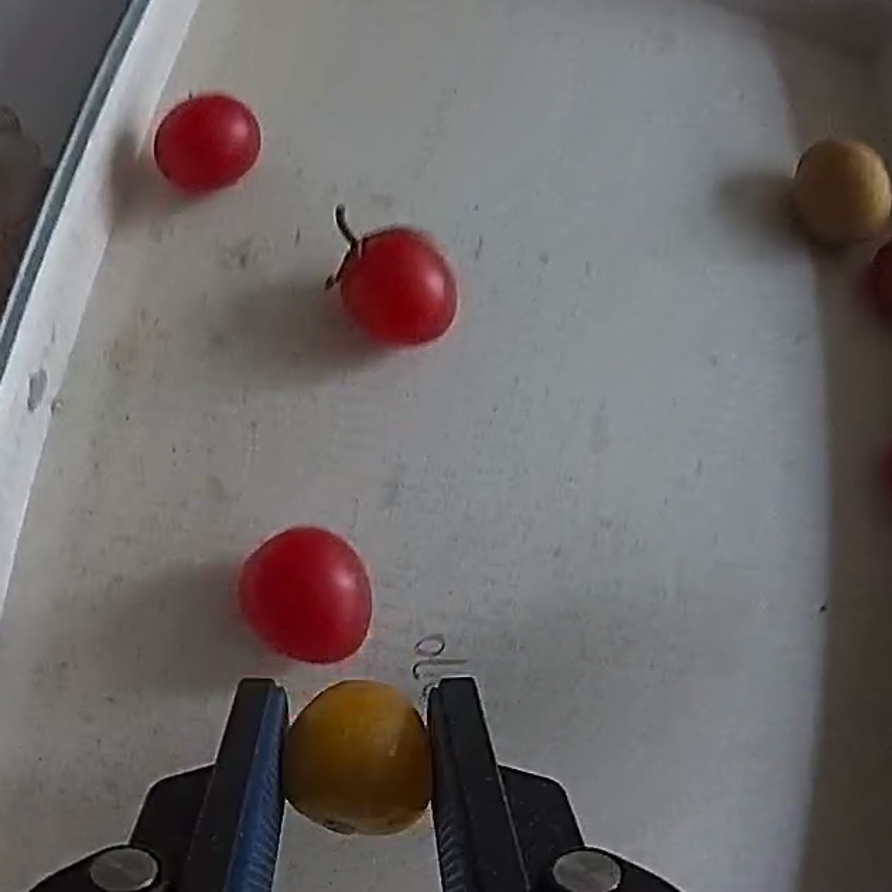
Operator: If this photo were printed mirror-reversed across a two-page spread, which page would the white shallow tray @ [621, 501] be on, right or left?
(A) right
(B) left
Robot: B
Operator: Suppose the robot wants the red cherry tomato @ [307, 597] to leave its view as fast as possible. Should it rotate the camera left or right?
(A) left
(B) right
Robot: B
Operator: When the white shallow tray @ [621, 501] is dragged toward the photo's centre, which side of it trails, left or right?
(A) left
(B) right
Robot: B
